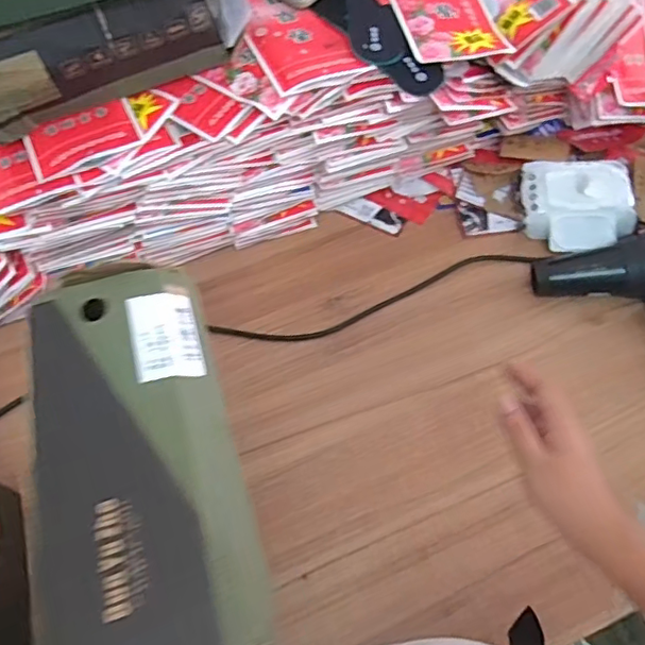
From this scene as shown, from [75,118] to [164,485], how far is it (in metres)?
0.47

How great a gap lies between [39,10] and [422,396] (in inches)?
23.04

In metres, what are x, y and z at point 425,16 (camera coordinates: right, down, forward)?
(0.124, -0.369, 0.697)

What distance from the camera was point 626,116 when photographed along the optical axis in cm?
80.8

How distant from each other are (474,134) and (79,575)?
74.9 centimetres

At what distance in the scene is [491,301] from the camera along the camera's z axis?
0.80m

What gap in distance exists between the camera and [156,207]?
28.76 inches

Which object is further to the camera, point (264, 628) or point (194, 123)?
point (194, 123)

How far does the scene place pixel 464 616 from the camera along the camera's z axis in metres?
0.63

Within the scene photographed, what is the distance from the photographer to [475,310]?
79.4 cm

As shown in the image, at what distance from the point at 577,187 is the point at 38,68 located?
26.06 inches

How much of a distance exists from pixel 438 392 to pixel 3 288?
54.6cm

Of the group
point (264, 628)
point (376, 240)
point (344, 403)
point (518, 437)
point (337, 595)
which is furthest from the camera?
point (376, 240)

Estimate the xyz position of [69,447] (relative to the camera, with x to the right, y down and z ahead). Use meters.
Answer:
(-0.157, 0.077, 0.387)

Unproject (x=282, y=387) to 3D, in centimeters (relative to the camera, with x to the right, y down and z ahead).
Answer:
(-4.8, 7.7, 72.9)

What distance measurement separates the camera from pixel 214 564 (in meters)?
0.37

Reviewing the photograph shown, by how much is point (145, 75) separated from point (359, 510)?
0.55m

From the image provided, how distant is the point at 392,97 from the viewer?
0.71 m

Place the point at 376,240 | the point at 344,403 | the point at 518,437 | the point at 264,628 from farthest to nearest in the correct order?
the point at 376,240
the point at 344,403
the point at 518,437
the point at 264,628

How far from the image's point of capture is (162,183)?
69.4 centimetres

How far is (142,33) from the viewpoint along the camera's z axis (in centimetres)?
60.5

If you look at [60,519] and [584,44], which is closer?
[60,519]

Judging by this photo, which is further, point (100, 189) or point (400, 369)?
point (400, 369)
